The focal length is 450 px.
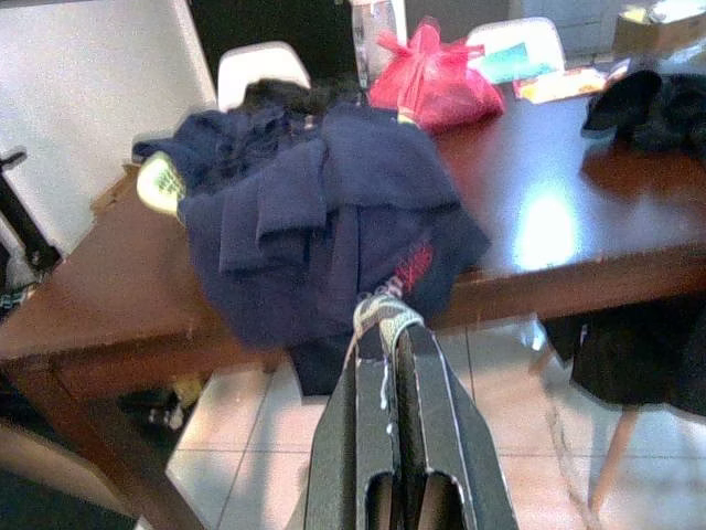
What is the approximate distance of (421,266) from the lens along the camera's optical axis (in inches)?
14.12

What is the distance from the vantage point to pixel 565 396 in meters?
1.027

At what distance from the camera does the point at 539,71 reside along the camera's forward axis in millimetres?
1180

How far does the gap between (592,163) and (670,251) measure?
0.617ft

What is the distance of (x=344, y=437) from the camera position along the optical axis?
75 millimetres

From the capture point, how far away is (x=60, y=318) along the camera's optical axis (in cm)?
44.0

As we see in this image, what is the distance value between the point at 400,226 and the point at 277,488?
2.742 ft

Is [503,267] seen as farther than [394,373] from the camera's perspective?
Yes

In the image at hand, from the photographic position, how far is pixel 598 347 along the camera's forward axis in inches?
25.44

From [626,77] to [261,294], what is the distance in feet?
1.620

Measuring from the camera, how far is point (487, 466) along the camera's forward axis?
69 mm

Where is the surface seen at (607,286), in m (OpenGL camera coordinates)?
(0.233, -0.021, -0.411)

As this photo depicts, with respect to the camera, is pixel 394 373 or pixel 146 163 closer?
pixel 394 373

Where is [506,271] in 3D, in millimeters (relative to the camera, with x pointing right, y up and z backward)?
(134, -6, -396)

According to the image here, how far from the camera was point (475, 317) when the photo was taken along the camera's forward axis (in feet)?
1.386

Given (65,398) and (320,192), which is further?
(65,398)

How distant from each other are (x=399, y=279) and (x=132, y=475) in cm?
42.8

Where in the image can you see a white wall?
[100, 110]
